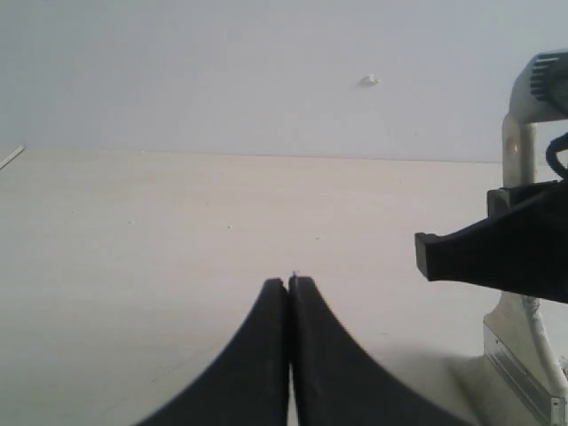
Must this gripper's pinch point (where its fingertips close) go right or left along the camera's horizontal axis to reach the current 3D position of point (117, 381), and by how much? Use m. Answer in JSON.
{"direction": "left", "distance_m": 0.128}

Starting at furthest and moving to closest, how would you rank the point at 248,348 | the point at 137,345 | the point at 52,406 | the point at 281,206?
the point at 281,206, the point at 137,345, the point at 52,406, the point at 248,348

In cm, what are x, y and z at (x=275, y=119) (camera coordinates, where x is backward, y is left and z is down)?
(-66.5, 1.0, -11.3)

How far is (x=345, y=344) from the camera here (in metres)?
0.08

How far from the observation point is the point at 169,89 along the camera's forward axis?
0.64 meters

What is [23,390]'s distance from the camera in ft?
1.07

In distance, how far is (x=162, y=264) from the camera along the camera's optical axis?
1.505 ft

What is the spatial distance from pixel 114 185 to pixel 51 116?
6.81 inches

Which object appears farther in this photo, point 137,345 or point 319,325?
point 137,345

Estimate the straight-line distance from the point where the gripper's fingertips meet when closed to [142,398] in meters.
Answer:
0.26

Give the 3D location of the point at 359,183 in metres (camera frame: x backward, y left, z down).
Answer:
(-0.632, -0.112, -0.015)

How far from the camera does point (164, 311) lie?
0.40m

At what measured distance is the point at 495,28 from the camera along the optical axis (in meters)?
0.59

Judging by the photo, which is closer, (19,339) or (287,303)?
(287,303)

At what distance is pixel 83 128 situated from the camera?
676 millimetres

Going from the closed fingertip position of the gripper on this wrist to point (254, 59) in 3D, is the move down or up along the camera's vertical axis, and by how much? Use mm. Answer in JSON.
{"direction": "up", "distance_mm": 220}

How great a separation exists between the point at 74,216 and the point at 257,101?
0.965 feet

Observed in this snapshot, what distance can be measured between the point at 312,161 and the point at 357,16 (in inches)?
8.67

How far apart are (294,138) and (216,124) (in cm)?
12.1

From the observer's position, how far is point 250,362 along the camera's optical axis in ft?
0.25

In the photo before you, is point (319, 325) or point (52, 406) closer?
point (319, 325)

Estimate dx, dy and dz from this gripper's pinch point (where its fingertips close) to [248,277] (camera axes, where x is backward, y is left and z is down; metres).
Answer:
(-0.327, 0.036, 0.054)

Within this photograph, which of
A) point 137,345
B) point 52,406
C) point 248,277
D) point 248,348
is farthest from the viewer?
point 248,277

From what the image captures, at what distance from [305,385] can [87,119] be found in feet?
2.24

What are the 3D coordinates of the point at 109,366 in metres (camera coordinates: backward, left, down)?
(-0.349, 0.137, 0.137)

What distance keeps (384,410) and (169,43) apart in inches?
24.21

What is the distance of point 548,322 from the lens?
1.344 ft
